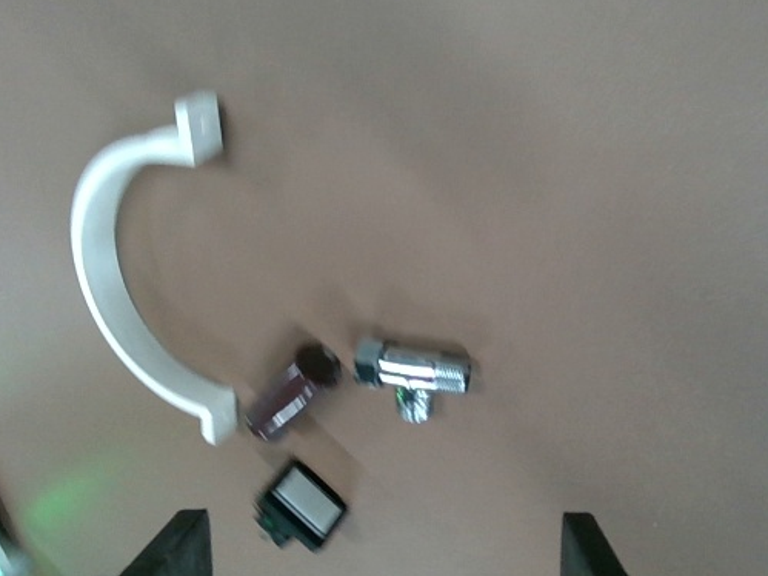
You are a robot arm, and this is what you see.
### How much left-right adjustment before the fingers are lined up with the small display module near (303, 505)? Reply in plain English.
Probably 6.3 centimeters to the left.

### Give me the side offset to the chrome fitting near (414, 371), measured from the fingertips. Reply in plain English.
For the chrome fitting near (414, 371): 0.6 centimeters to the right.

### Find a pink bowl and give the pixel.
I can't see the pink bowl here.

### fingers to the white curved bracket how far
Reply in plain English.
It measures 27.6 centimeters.

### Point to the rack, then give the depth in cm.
I can't answer that: there isn't a rack in the photo.

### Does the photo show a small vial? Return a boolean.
true

